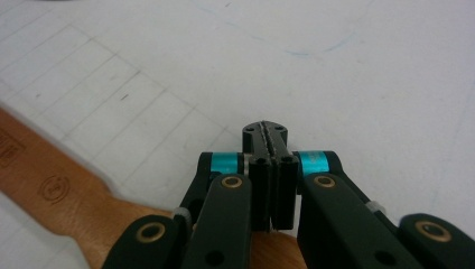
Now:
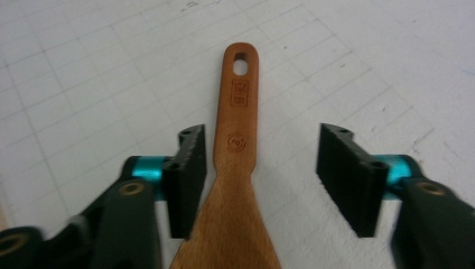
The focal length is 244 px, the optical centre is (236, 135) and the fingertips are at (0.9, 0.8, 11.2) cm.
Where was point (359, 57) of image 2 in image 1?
[149, 77]
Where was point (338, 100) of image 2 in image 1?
[115, 154]
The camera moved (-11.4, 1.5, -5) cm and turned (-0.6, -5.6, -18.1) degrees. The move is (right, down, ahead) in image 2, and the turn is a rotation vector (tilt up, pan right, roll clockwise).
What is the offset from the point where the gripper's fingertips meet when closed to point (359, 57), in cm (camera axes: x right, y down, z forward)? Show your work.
In image 1: (149, 77)
Lens distortion: small
Corrected for the turn = (149, 77) rotated by (0.6, 5.6, 18.1) degrees = (196, 56)
Disparity in x = 196 - 359 = -163 px
Pixels from centre = 196 - 236 = -40 px
Depth = (focal length * move right - pixels from centre * move ahead) / disparity = (244 * (-11.4) - (-40) * (-5)) / (-163) = (-2781.6 - 200) / (-163) = -2981.6 / (-163) = 18.3 cm
Right of the camera = (x - centre x) * depth / focal length = (359 - 236) * 18.3 / 244 = 9.2 cm
Down from the camera = (y - centre y) * depth / focal length = (57 - 135) * 18.3 / 244 = -5.9 cm
Offset = (right, down, depth) - fingertips = (9.2, -5.9, 18.3) - (0.9, 0.8, 11.2) = (8.3, -6.7, 7.1) cm
If I closed now, would that point be between the fingertips? no
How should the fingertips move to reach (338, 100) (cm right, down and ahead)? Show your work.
In image 1: (115, 154)
Lens distortion: small
Corrected for the turn = (115, 154) rotated by (0.6, 5.6, 18.1) degrees = (144, 117)
Disparity in x = 144 - 338 = -194 px
Pixels from centre = 144 - 236 = -92 px
Depth = (focal length * move right - pixels from centre * move ahead) / disparity = (244 * (-11.4) - (-92) * (-5)) / (-194) = (-2781.6 - 460) / (-194) = -3241.6 / (-194) = 16.7 cm
Right of the camera = (x - centre x) * depth / focal length = (338 - 236) * 16.7 / 244 = 7.0 cm
Down from the camera = (y - centre y) * depth / focal length = (100 - 135) * 16.7 / 244 = -2.4 cm
Offset = (right, down, depth) - fingertips = (7.0, -2.4, 16.7) - (0.9, 0.8, 11.2) = (6.1, -3.2, 5.5) cm
If I closed now, would that point be between the fingertips? no
